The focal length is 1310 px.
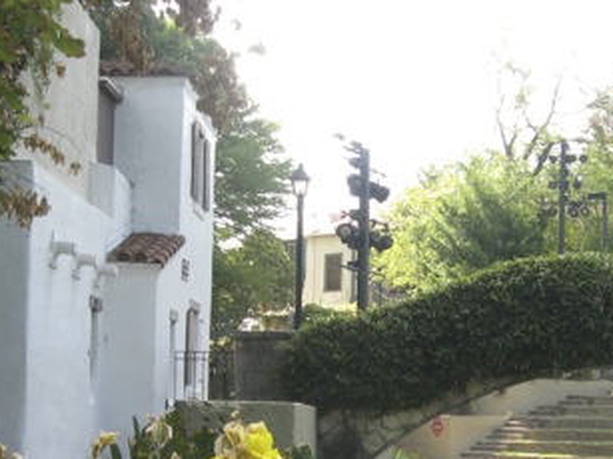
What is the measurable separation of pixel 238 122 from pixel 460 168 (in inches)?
229

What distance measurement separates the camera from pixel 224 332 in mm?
35136

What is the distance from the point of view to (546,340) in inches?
539

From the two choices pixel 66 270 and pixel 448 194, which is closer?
pixel 66 270

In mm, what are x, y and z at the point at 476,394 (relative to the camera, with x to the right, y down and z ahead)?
(1825, 1769, 13974)

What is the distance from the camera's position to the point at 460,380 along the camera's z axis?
13.9m

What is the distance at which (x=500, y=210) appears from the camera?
3112 cm

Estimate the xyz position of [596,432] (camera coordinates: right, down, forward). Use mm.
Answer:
(6517, 4551, 29147)

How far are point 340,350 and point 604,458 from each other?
15717 mm

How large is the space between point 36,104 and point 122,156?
17.8ft

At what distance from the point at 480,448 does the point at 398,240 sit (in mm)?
7385

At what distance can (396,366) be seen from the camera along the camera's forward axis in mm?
13722

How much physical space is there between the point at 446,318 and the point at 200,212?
844cm

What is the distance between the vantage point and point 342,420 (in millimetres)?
13809

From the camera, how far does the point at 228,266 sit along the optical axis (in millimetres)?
32380

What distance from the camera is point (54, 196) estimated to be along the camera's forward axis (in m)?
14.4

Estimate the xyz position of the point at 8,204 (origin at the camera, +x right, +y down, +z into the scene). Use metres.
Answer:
(-2.11, -0.17, 9.36)

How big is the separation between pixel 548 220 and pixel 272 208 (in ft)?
23.7

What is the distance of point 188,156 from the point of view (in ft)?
65.3
